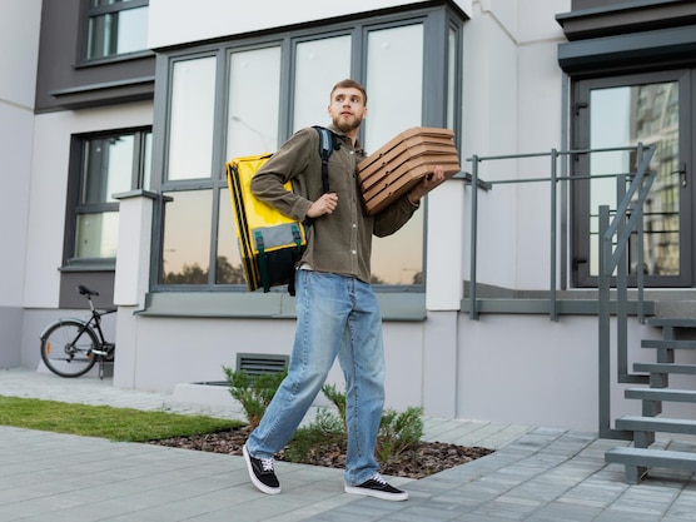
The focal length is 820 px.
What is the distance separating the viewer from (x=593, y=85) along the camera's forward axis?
8005 mm

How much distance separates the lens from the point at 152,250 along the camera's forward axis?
27.9 feet

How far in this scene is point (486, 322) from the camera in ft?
21.5

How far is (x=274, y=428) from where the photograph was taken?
3.80 m

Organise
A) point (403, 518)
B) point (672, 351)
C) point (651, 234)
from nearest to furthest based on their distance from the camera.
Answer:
point (403, 518) → point (672, 351) → point (651, 234)

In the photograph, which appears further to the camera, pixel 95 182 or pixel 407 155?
pixel 95 182

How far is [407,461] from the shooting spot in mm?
4702

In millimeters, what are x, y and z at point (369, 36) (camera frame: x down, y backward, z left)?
(-2085, -7628, -204)

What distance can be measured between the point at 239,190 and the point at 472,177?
326 cm

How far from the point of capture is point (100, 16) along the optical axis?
11414 millimetres

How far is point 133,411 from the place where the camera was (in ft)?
21.5

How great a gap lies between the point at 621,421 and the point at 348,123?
7.65 feet

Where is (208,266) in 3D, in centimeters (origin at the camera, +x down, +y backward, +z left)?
(5, -822, 140)

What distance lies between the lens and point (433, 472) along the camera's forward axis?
14.7ft

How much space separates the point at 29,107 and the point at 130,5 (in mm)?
2014

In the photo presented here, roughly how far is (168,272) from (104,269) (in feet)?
8.59

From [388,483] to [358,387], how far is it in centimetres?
49

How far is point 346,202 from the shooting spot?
391 centimetres

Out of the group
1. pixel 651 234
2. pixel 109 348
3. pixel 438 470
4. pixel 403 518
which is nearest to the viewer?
pixel 403 518

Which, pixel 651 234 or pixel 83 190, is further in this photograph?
pixel 83 190

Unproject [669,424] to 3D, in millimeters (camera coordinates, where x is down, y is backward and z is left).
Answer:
(912, -4554, -1787)

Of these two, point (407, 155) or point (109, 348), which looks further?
point (109, 348)

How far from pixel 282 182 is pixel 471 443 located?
8.53ft
